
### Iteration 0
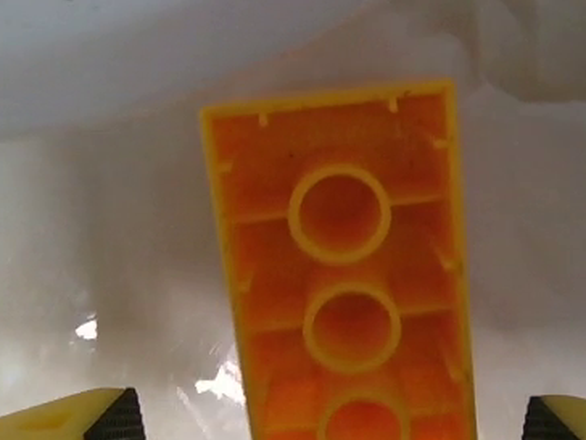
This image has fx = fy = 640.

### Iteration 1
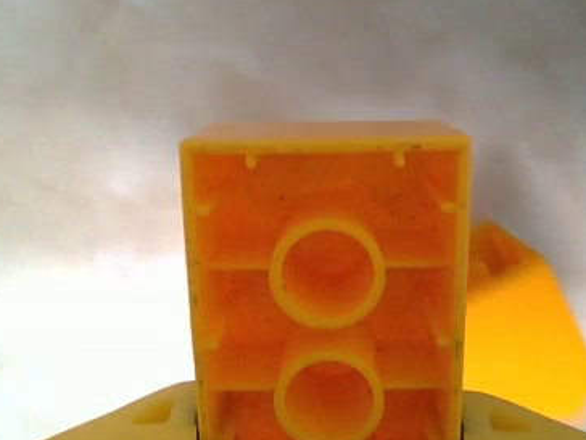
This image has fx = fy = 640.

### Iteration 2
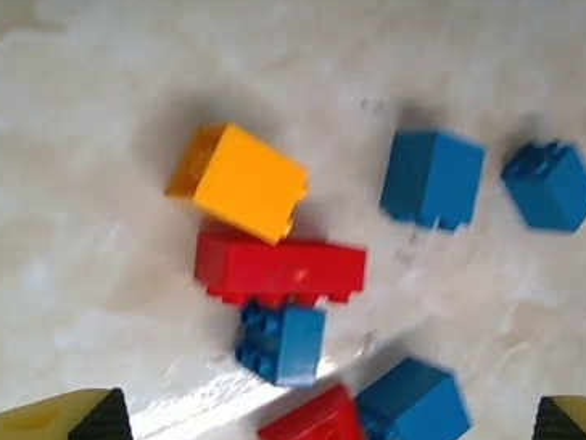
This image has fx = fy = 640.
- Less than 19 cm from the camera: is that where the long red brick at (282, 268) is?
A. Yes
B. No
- B
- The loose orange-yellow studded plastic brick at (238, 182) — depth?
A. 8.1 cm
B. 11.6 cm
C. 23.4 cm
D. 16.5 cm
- C
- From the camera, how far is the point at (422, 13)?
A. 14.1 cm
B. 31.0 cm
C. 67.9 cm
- B
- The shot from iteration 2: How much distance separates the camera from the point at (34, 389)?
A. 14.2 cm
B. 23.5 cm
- B
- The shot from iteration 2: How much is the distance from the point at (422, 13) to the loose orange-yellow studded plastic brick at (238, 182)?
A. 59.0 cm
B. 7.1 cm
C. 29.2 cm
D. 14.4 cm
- D
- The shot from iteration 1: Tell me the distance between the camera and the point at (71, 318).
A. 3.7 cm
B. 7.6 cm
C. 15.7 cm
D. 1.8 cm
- C
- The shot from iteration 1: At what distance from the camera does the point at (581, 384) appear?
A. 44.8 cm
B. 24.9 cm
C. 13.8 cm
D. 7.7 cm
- C
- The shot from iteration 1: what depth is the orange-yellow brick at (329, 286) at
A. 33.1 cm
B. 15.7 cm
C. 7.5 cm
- C
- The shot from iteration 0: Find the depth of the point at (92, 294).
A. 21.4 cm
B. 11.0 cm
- B
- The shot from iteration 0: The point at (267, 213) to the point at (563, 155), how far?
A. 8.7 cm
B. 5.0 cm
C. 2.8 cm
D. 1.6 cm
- B
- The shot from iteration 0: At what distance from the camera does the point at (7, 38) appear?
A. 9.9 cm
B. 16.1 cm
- A
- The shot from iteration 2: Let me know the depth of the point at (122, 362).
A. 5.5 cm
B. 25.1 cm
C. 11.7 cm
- B
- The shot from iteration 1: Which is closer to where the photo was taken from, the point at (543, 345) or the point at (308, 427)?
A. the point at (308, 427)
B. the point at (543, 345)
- A
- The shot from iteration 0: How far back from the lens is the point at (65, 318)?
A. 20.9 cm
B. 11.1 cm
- B
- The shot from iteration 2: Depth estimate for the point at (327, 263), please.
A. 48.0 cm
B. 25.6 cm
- B
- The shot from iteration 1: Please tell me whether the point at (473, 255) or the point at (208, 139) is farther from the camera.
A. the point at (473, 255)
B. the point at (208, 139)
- A
